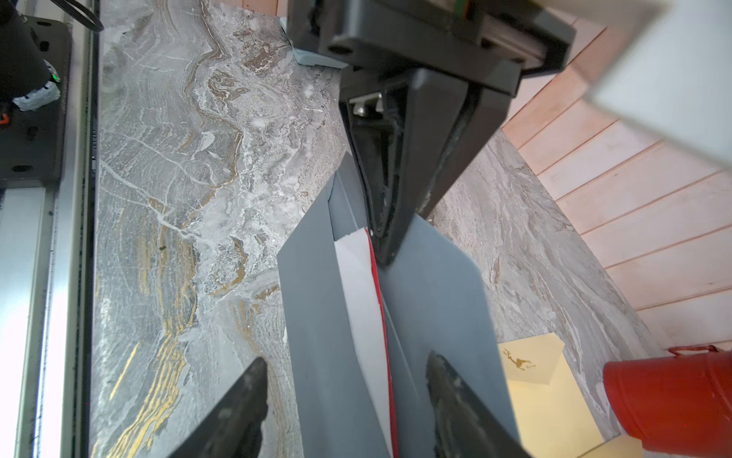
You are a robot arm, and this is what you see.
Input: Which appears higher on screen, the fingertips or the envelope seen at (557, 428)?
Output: In the camera image, the fingertips appear higher than the envelope seen at (557, 428).
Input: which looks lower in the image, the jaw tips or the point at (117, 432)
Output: The point at (117, 432) is lower in the image.
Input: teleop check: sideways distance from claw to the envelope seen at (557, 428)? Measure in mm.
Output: Estimate: 225 millimetres to the right.
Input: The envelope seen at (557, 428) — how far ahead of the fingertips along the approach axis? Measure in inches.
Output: 3.8 inches along the approach axis.
